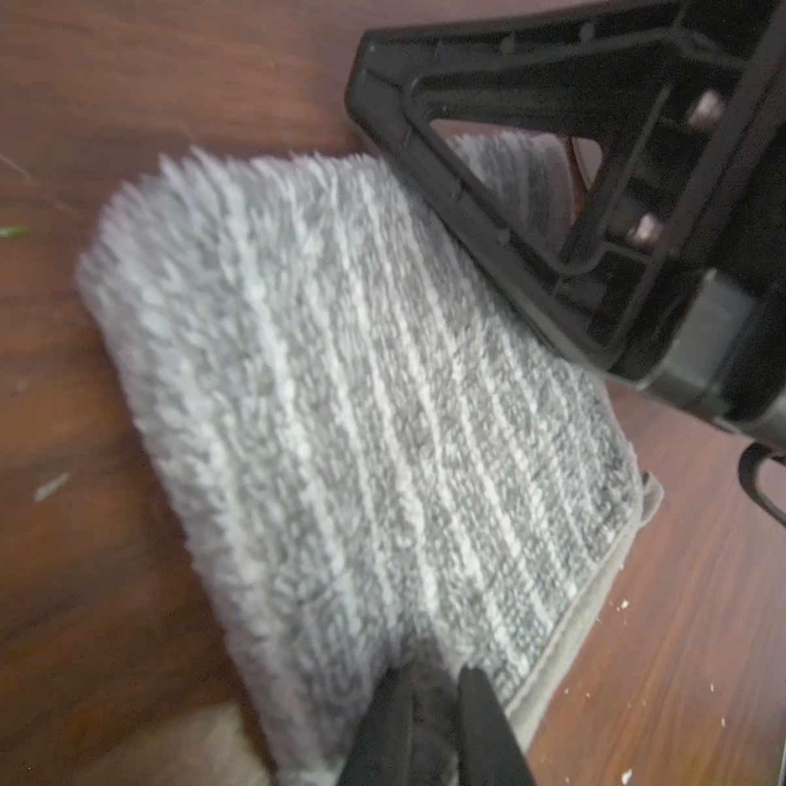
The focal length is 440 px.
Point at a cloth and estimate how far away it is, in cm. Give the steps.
Pixel: (409, 489)
Edges: (277, 159), (483, 669)
Span in pixels = √((483 - 277)² + (669 - 159)²) = 550 px
Real span ≈ 11.7 cm
Distance = focal length × real span / span in pixels = 440 × 11.7 / 550 = 9.4 cm
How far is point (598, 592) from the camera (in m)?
0.146
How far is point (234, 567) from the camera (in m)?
0.078
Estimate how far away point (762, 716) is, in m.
0.297
